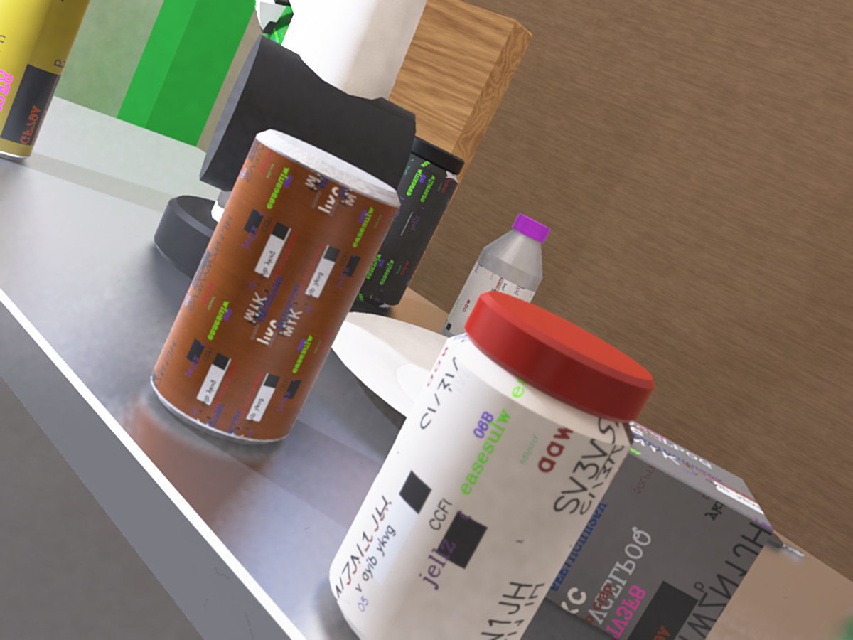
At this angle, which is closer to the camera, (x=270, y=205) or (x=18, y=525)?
(x=270, y=205)

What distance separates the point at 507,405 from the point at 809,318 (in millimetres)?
3500

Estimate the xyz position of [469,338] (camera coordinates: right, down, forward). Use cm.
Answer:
(1.3, 0.6, 25.0)

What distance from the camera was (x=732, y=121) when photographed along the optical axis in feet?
11.70

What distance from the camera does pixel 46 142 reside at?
0.71m

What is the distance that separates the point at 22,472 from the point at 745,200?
2962 mm

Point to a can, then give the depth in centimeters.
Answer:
[272, 290], 32.1 centimeters

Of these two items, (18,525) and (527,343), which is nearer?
(527,343)

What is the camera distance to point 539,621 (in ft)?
1.06

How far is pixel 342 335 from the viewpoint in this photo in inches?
20.64

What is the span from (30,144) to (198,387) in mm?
375

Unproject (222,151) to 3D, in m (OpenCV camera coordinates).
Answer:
(-0.129, -0.107, 0.517)

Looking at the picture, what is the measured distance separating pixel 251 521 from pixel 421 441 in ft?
0.27

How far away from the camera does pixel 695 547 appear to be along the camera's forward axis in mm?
328

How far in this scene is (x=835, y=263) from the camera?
10.917 feet

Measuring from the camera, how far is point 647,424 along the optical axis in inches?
144.19

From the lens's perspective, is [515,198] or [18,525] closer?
[18,525]

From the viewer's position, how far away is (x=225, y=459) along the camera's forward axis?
325 mm
